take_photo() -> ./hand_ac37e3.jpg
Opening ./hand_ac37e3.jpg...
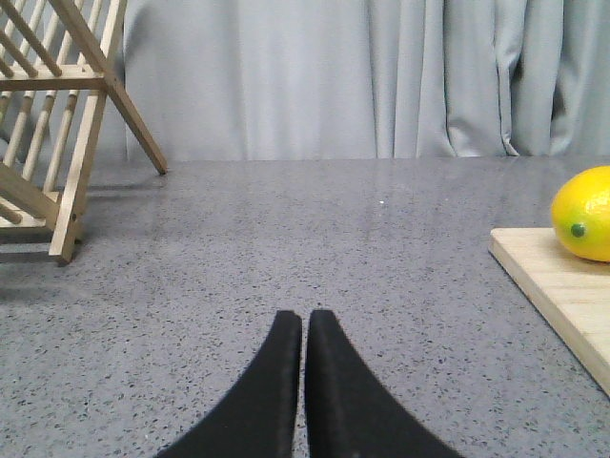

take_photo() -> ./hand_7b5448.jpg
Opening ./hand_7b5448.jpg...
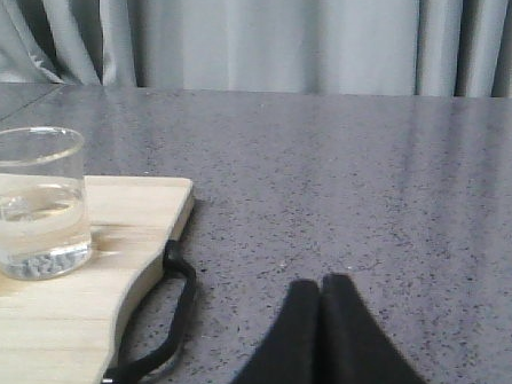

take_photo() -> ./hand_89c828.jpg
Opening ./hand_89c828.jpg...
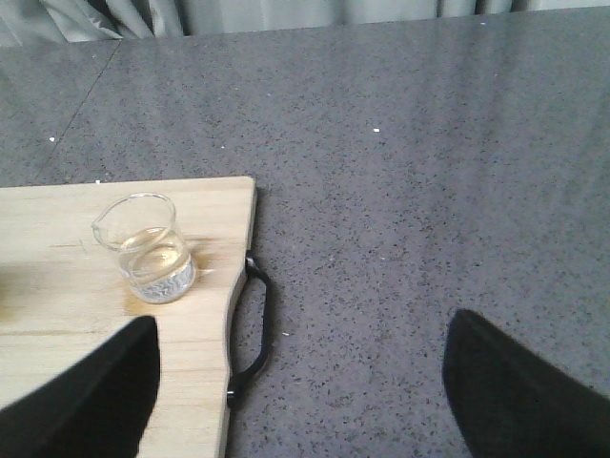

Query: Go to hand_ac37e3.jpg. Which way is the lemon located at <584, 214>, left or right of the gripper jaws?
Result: right
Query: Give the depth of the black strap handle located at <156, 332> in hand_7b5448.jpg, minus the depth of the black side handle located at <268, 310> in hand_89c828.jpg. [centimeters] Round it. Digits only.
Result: -6
